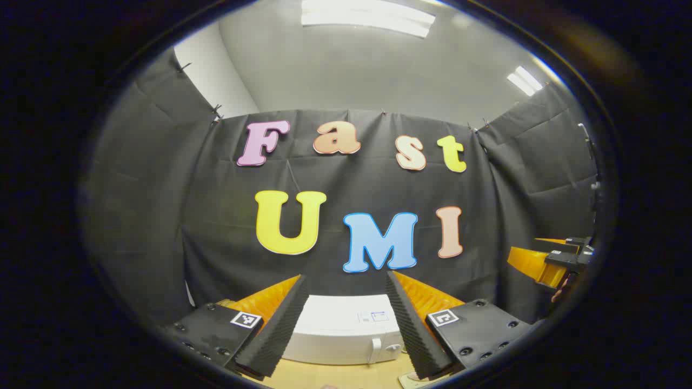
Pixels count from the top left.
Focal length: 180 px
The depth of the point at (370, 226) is 79 cm.
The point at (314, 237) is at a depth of 74 cm.
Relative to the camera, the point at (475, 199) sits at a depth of 86 cm.
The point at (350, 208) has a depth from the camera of 81 cm.
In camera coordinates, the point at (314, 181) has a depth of 85 cm.
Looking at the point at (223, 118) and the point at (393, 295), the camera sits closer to the point at (393, 295).
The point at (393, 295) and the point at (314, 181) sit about 78 cm from each other.
